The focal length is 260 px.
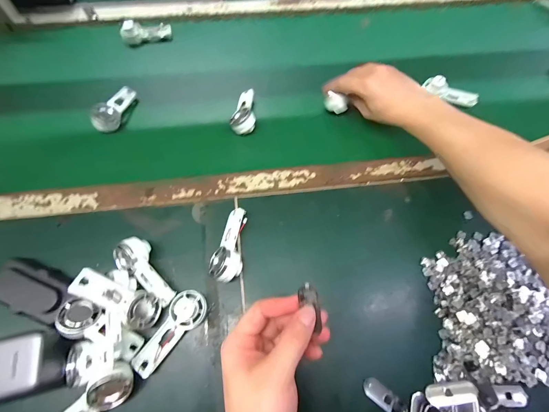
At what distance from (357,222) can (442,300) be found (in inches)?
5.46

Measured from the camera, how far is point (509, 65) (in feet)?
1.703

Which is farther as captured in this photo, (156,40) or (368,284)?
(156,40)

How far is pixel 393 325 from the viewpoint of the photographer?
32.0cm

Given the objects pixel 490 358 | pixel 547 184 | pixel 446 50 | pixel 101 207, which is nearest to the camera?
pixel 547 184

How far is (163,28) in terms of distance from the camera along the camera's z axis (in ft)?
1.728

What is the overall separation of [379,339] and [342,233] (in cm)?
13.7

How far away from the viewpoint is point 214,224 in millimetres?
359

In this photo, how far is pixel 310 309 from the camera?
235mm

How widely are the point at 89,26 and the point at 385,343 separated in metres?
0.783

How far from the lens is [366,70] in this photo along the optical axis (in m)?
0.377

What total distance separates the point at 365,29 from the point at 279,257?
1.840 ft

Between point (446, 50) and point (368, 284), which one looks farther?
point (446, 50)

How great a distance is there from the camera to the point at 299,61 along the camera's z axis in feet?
1.908

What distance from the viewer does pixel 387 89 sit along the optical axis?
1.175 feet

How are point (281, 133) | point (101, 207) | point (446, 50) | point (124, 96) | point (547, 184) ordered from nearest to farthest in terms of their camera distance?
point (547, 184), point (101, 207), point (124, 96), point (281, 133), point (446, 50)

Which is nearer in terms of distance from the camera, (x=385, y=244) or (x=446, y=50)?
(x=385, y=244)

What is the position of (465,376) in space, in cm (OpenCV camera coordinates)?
(21.1, 18.8, 28.6)

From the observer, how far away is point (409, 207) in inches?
14.83

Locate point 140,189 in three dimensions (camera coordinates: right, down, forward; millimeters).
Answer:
(-197, -23, 379)

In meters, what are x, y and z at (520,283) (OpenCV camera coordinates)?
(0.312, 0.098, 0.327)

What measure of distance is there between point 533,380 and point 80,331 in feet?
1.660

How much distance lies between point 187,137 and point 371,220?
0.343 metres
